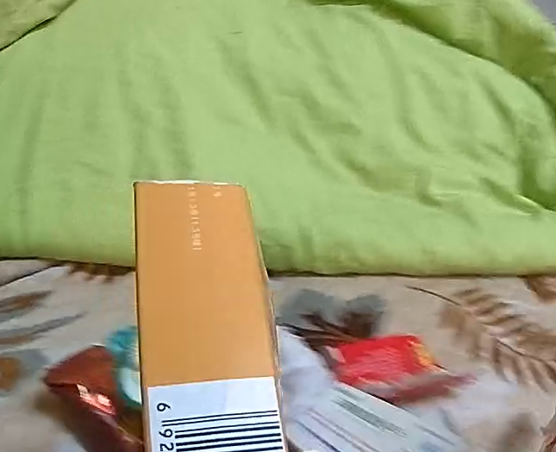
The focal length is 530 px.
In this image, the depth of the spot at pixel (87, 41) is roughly 18.9 inches.
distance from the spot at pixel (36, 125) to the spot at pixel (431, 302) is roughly 15.1 inches
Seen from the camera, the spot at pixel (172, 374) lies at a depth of 3.5 inches.
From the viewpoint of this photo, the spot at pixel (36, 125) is 17.2 inches away.
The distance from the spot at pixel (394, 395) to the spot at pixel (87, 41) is 16.6 inches.
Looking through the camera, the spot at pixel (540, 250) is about 20.5 inches away.
